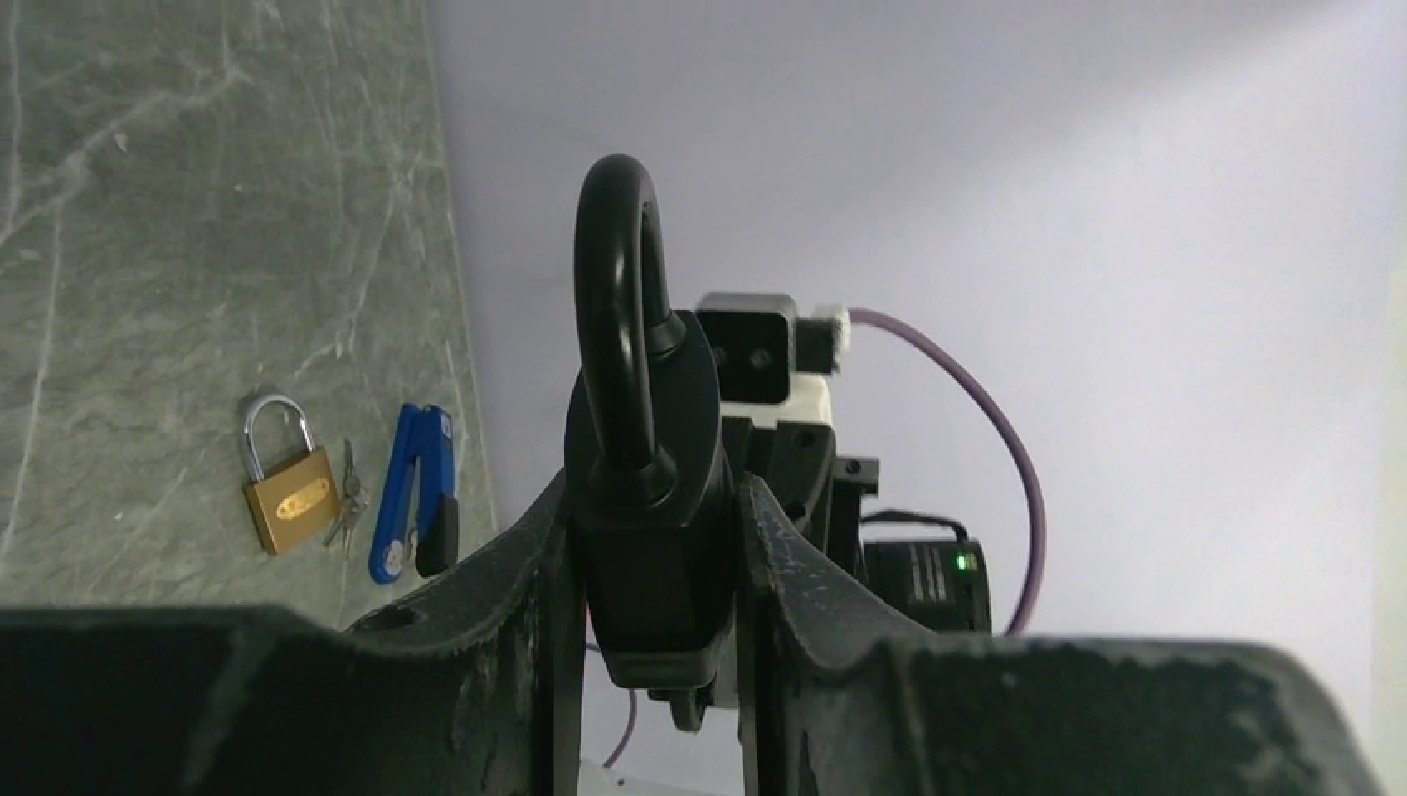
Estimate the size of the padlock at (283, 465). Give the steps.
Real size ≈ 10.1 cm
Edge pixels: (261, 394), (306, 538)
Size in the image = √((306 - 261)² + (538 - 394)²) = 151 px
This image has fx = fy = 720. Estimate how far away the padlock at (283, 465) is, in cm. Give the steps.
Distance = focal length × real size / size in the image = 720 × 10.1 / 151 = 48.2 cm
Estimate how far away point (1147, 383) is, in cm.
68.2
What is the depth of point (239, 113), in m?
0.467
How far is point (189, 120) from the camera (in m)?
0.430
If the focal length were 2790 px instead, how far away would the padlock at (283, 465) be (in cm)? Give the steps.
Distance = focal length × real size / size in the image = 2790 × 10.1 / 151 = 186.6 cm
